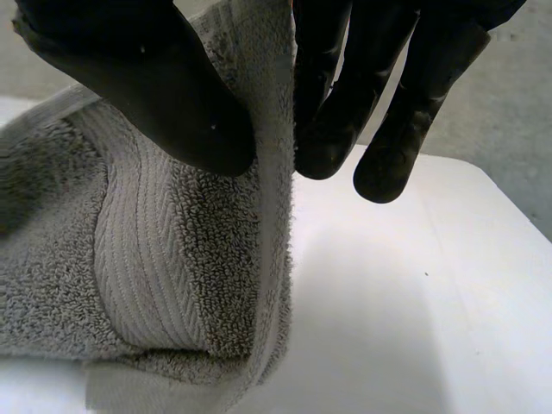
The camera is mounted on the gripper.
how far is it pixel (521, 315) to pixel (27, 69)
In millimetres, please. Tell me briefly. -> 993 millimeters or so.
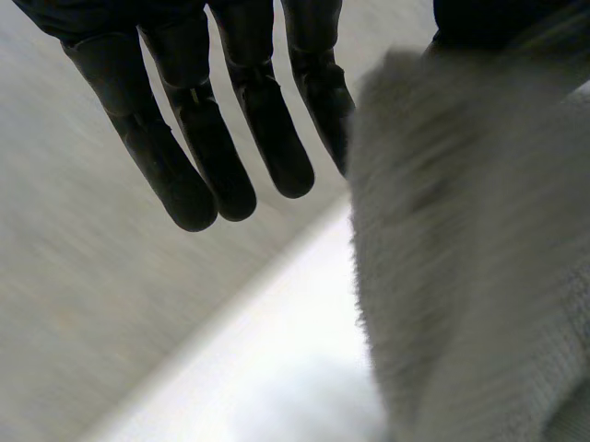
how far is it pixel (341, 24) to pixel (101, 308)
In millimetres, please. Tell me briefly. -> 648 millimeters or so.
